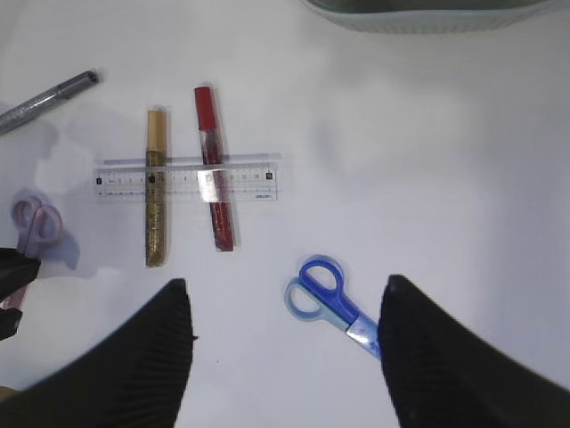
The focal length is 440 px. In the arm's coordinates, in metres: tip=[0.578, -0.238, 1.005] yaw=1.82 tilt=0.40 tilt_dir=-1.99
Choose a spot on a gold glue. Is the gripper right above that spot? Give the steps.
Gold glue: pixel (156, 201)
Going straight down, the gripper lands at: (366, 181)
Gap right in the picture ≈ -0.172 m
Gap up in the picture ≈ -0.021 m
Picture right, in the arm's axes = (cos(yaw), sin(yaw)) = (cos(1.82), sin(1.82)) = (-0.247, 0.969)
Picture up, in the arm's axes = (-sin(yaw), cos(yaw)) = (-0.969, -0.247)
Move = gap right × picture right + gap up × picture up = -0.172 × (-0.247, 0.969) + (-0.021) × (-0.969, -0.247) = (0.063, -0.161) m
Goal = tip + move = (0.578, -0.238) + (0.063, -0.161) = (0.641, -0.399) m
Distance to move = √(0.063² + (-0.161)²) = 0.173 m
Lined up (within 0.02 m)? 0.173 ≥ 0.02, so no
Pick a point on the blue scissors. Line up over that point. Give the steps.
Blue scissors: pixel (331, 299)
Going straight down, the gripper lands at: (366, 181)
Gap right in the picture ≈ -0.023 m
Gap up in the picture ≈ -0.089 m
Picture right, in the arm's axes = (cos(yaw), sin(yaw)) = (cos(1.82), sin(1.82)) = (-0.247, 0.969)
Picture up, in the arm's axes = (-sin(yaw), cos(yaw)) = (-0.969, -0.247)
Move = gap right × picture right + gap up × picture up = -0.023 × (-0.247, 0.969) + (-0.089) × (-0.969, -0.247) = (0.092, 0.000) m
Goal = tip + move = (0.578, -0.238) + (0.092, 0.000) = (0.670, -0.238) m
Distance to move = √(0.092² + 0.000²) = 0.092 m
Already lined up (within 0.02 m)? 0.092 ≥ 0.02, so no
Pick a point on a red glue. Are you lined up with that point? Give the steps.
Red glue: pixel (215, 209)
Going straight down, the gripper lands at: (366, 181)
Gap right in the picture ≈ -0.117 m
Gap up in the picture ≈ -0.026 m
Picture right, in the arm's axes = (cos(yaw), sin(yaw)) = (cos(1.82), sin(1.82)) = (-0.247, 0.969)
Picture up, in the arm's axes = (-sin(yaw), cos(yaw)) = (-0.969, -0.247)
Move = gap right × picture right + gap up × picture up = -0.117 × (-0.247, 0.969) + (-0.026) × (-0.969, -0.247) = (0.054, -0.107) m
Goal = tip + move = (0.578, -0.238) + (0.054, -0.107) = (0.632, -0.345) m
Distance to move = √(0.054² + (-0.107)²) = 0.120 m
Lined up (within 0.02 m)? 0.120 ≥ 0.02, so no
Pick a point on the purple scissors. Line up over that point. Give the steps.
Purple scissors: pixel (35, 224)
Going straight down, the gripper lands at: (366, 181)
Gap right in the picture ≈ -0.308 m
Gap up in the picture ≈ -0.053 m
Picture right, in the arm's axes = (cos(yaw), sin(yaw)) = (cos(1.82), sin(1.82)) = (-0.247, 0.969)
Picture up, in the arm's axes = (-sin(yaw), cos(yaw)) = (-0.969, -0.247)
Move = gap right × picture right + gap up × picture up = -0.308 × (-0.247, 0.969) + (-0.053) × (-0.969, -0.247) = (0.127, -0.285) m
Goal = tip + move = (0.578, -0.238) + (0.127, -0.285) = (0.705, -0.523) m
Distance to move = √(0.127² + (-0.285)²) = 0.312 m
Already lined up (within 0.02 m)? 0.312 ≥ 0.02, so no
